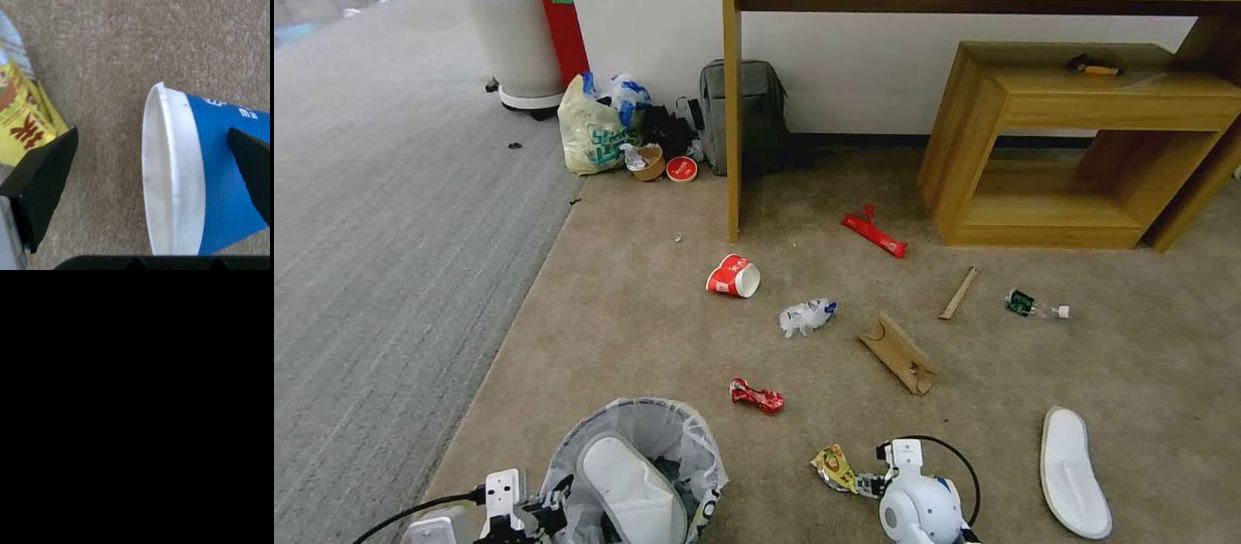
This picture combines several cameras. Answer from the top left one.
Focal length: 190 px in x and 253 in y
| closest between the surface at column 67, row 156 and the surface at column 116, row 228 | The surface at column 67, row 156. |
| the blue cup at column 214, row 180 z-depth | 10.9 centimeters. |
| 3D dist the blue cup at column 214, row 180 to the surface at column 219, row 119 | 3.3 centimeters. |
